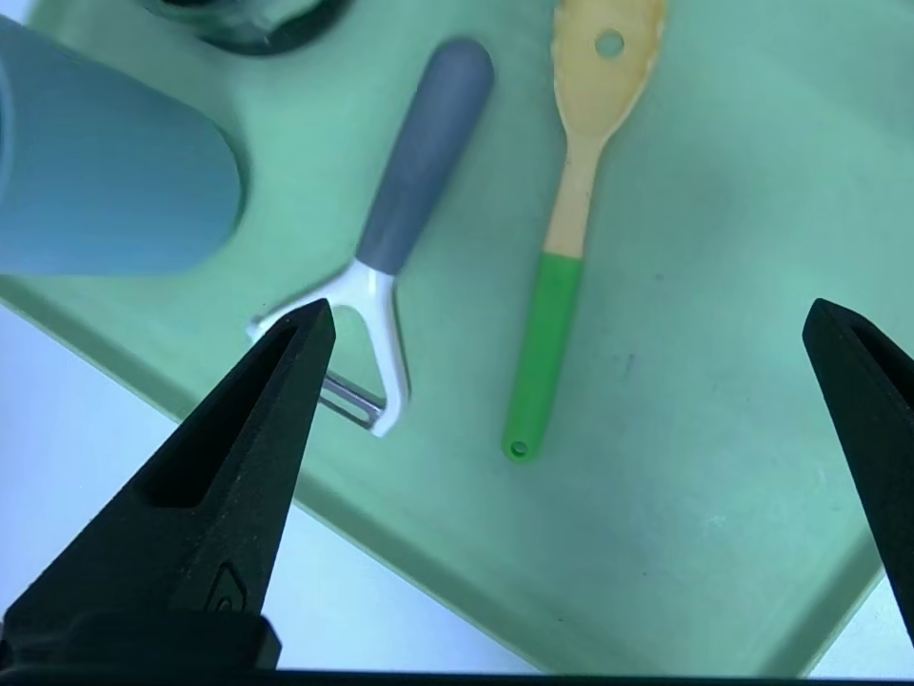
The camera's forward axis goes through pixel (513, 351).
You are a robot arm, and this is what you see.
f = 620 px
Output the position of the handle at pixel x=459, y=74 relative to the camera: x, y, z in centimetres, axes x right, y down, z forward.
(-1.8, -9.4, 21.0)
